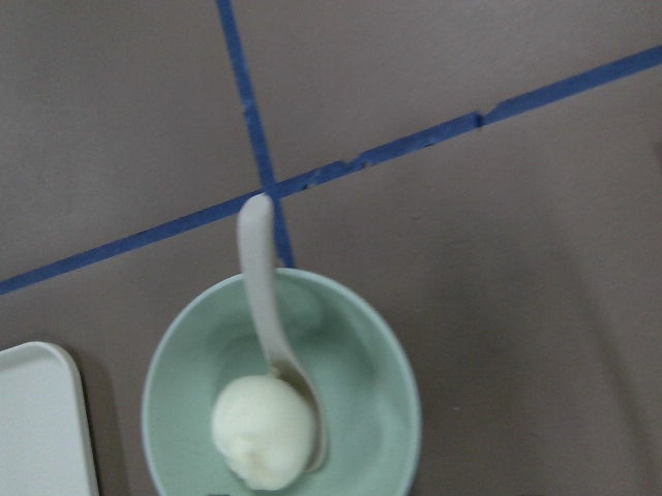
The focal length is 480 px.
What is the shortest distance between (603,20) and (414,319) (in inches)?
7.42

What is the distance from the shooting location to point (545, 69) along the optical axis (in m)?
0.257

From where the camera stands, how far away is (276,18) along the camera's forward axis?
30.7 cm

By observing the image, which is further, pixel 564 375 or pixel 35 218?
pixel 35 218

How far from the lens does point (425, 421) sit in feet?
0.843

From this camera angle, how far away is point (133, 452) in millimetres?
303

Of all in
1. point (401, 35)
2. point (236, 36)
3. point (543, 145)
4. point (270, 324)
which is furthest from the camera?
point (236, 36)

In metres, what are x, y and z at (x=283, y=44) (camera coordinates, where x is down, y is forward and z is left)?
(-0.128, 0.304, 0.031)

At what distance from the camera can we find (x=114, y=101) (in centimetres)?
33.7

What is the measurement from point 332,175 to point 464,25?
0.372 ft

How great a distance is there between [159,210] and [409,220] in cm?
16.5

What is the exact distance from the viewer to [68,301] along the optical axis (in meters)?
0.329

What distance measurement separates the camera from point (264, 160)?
0.299 metres

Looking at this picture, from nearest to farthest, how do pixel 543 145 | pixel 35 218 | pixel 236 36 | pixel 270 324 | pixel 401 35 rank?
pixel 270 324, pixel 543 145, pixel 401 35, pixel 236 36, pixel 35 218

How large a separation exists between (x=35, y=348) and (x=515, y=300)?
30.9 centimetres

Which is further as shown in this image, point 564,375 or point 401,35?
point 401,35

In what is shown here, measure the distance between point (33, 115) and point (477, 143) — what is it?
32.0cm

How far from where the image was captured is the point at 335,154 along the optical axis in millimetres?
286

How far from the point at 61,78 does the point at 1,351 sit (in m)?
0.202

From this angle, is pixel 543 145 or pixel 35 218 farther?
pixel 35 218

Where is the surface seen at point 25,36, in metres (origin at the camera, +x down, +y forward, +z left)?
(-0.163, 0.368, 0.238)

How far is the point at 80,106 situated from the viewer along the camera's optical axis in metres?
0.345

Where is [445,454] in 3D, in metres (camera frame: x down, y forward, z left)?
(0.110, 0.252, -0.060)
